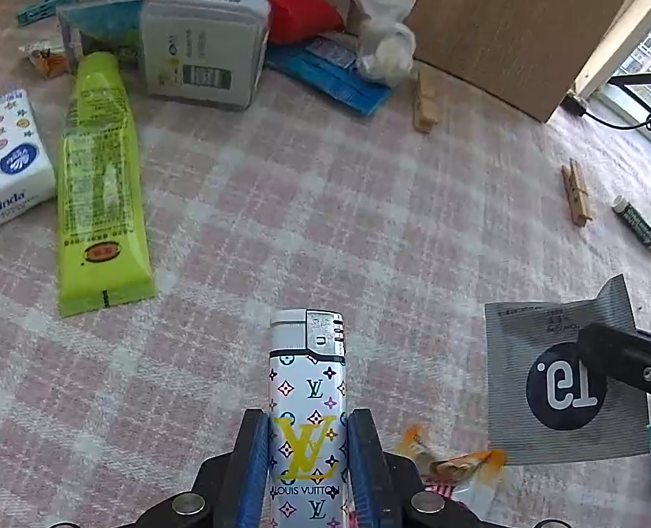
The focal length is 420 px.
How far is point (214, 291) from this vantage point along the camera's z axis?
18.0cm

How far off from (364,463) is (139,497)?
0.101 metres

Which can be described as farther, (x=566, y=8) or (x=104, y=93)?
(x=566, y=8)

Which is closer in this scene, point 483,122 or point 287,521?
point 287,521

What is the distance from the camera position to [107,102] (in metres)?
0.193

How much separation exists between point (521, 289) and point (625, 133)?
0.332 m

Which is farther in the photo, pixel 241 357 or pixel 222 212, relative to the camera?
pixel 222 212

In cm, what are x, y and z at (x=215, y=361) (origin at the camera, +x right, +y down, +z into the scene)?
(-4.5, 4.0, 16.6)

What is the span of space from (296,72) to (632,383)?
0.814ft

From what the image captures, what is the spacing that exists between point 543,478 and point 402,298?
0.398ft

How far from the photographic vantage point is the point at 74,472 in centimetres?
12.9

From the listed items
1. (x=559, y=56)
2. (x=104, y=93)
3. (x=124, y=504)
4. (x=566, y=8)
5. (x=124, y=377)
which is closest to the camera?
(x=124, y=504)

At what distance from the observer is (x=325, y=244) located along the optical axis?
0.672ft

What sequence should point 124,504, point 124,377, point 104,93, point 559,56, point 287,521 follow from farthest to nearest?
point 559,56, point 104,93, point 124,377, point 124,504, point 287,521

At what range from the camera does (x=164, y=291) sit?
174 millimetres

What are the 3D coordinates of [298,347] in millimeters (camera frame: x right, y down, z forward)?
(-8, 24, 122)

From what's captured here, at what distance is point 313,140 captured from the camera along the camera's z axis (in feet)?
0.772

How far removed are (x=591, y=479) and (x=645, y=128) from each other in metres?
0.436

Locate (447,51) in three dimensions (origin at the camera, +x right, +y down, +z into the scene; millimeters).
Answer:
(97, -170, 297)

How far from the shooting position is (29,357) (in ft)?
0.473

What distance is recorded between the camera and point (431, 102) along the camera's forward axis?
0.875 feet

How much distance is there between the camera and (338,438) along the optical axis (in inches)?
4.35

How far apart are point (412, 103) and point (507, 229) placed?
109mm
